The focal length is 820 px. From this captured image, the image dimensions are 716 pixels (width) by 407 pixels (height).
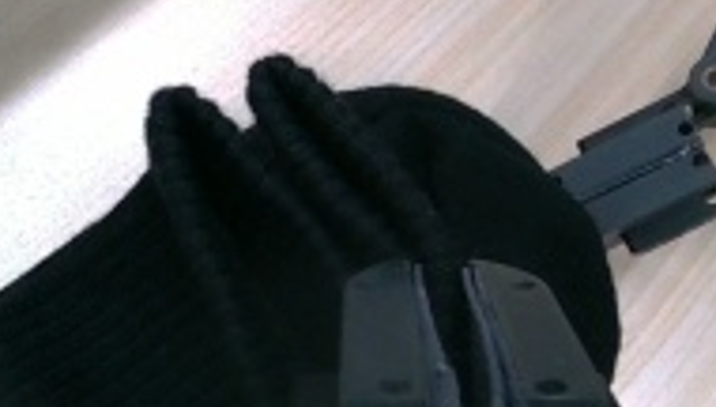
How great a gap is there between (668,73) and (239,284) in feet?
0.446

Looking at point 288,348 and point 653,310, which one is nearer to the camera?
point 288,348

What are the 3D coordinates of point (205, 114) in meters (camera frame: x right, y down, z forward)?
(-0.029, -0.017, 0.160)

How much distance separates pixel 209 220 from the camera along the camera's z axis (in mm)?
153

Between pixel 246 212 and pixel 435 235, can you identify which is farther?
pixel 246 212

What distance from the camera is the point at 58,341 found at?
0.138 meters

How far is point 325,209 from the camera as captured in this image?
14.2 cm

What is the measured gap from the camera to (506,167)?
0.162 metres

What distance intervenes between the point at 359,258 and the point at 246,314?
0.025 metres

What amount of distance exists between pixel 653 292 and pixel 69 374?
0.135 meters

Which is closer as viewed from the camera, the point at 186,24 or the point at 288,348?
the point at 288,348

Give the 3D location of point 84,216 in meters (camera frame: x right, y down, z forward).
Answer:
(-0.052, 0.003, 0.157)

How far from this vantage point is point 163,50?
173 mm

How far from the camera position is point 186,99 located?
0.163 metres

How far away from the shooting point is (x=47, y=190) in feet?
0.513

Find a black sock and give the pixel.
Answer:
(130, 374)

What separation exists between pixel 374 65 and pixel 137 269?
0.240 feet

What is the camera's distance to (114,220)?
15.5cm
